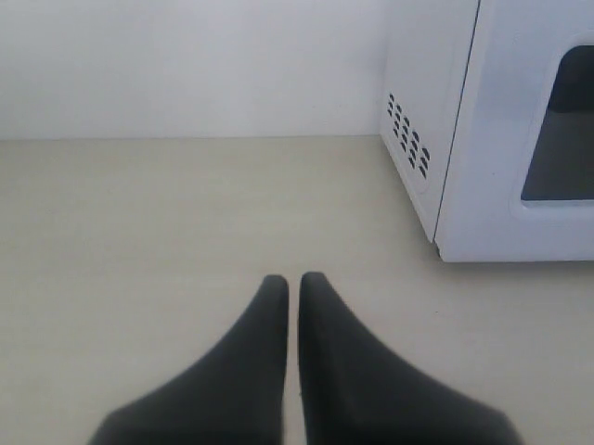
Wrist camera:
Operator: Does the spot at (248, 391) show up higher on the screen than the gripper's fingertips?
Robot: no
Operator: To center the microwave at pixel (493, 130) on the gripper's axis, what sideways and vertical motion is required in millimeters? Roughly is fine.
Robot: 102 to the right; 22 up
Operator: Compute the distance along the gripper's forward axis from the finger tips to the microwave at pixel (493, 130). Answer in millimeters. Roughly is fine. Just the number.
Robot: 139
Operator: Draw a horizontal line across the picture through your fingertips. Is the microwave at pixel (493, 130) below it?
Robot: no
